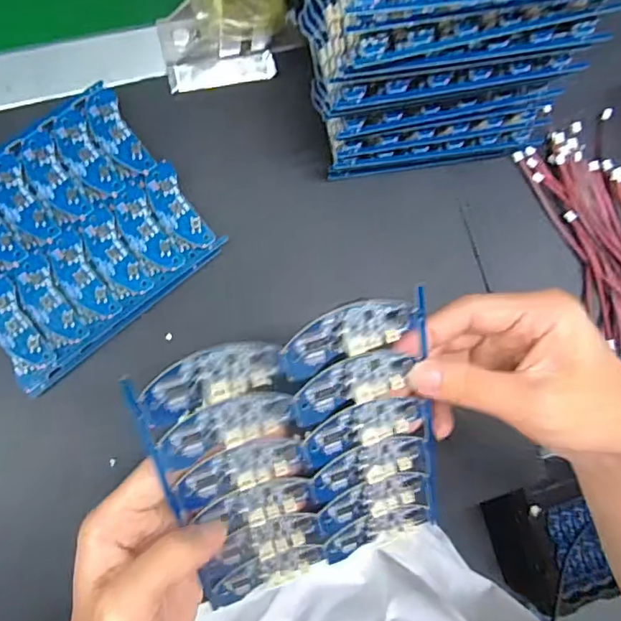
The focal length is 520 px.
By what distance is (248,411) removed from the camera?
0.237 metres

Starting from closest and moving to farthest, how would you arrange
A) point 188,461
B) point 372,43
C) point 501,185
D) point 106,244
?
point 188,461 → point 372,43 → point 106,244 → point 501,185

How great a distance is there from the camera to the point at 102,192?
0.349 meters

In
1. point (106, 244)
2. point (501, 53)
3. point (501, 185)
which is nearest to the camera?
point (501, 53)

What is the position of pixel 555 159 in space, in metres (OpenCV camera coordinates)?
(0.185, -0.114, 0.425)

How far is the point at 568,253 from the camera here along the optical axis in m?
0.427

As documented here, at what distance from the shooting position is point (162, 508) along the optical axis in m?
0.243

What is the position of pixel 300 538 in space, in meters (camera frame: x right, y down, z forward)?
(-0.006, 0.122, 0.273)

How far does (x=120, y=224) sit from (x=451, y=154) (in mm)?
243

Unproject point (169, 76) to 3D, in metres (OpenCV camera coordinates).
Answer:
(-0.103, -0.168, 0.382)

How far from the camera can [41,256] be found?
13.20 inches

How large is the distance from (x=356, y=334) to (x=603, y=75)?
377mm

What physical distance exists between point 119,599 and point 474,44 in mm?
334

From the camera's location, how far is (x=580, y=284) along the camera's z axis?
0.424 m

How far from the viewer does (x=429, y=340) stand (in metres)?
0.260

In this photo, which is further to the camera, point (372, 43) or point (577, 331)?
point (372, 43)

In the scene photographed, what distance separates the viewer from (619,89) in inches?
17.96

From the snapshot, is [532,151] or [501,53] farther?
[532,151]

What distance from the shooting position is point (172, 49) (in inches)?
15.33

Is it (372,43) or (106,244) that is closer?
(372,43)

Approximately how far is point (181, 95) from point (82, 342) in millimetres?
192

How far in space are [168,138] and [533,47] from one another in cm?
23.9

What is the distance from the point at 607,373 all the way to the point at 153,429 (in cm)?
21.1
